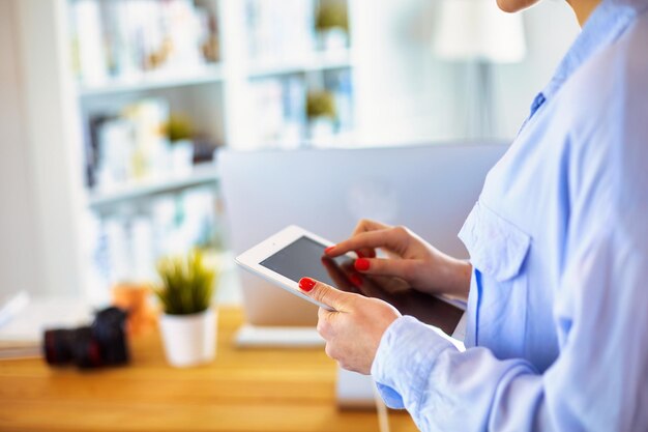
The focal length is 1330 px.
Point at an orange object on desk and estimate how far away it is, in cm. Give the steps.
Pixel: (135, 306)
Edges: (124, 283), (146, 330)
Size in the image = √((146 − 124)² + (330 − 283)²) = 52 px
Physical size ≈ 8.7 cm
Depth = focal length × physical size ÷ size in the image = 1330 × 8.7 ÷ 52 = 222.5 cm
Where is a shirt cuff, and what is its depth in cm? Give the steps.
Pixel: (407, 361)
Edges: (388, 406), (421, 322)
Size in the image = √((421 − 388)² + (406 − 322)²) = 90 px
Physical size ≈ 9.2 cm
Depth = focal length × physical size ÷ size in the image = 1330 × 9.2 ÷ 90 = 136.0 cm
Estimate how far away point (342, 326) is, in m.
1.412
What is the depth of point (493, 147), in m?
1.822
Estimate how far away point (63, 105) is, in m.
2.736
